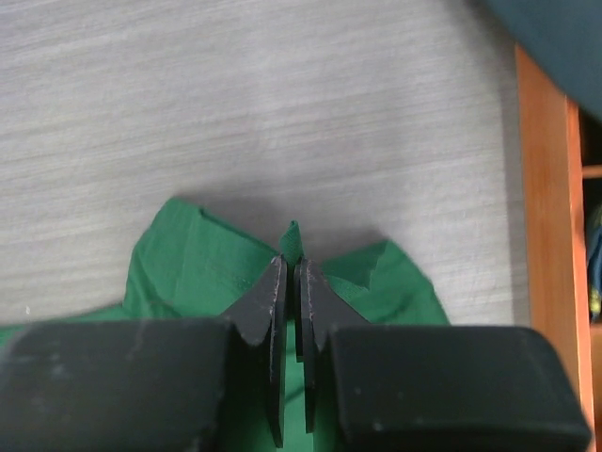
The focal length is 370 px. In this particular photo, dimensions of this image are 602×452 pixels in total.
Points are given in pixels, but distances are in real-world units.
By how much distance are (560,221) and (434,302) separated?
0.291 ft

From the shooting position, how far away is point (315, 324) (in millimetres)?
84

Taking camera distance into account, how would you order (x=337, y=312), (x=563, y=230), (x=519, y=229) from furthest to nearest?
(x=519, y=229)
(x=563, y=230)
(x=337, y=312)

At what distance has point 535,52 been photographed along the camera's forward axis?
0.203 m

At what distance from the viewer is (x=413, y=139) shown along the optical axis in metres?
0.249

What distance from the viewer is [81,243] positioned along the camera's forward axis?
0.269 m

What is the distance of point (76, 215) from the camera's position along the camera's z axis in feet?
0.882

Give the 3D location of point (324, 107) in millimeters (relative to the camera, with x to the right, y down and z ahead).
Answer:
(15, -81, 253)

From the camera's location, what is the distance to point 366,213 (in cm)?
25.3

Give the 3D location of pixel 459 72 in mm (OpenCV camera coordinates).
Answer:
(105, -102, 245)

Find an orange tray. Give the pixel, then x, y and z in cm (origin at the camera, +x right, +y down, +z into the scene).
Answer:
(544, 188), at (14.8, -2.2, 22.3)

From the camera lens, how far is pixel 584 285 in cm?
19.9

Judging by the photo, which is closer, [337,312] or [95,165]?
[337,312]

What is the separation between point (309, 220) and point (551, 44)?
0.171 metres

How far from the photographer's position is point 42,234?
0.271 metres

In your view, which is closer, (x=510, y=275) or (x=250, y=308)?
(x=250, y=308)

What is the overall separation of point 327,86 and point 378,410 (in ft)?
0.811

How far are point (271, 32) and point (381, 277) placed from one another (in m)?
0.183
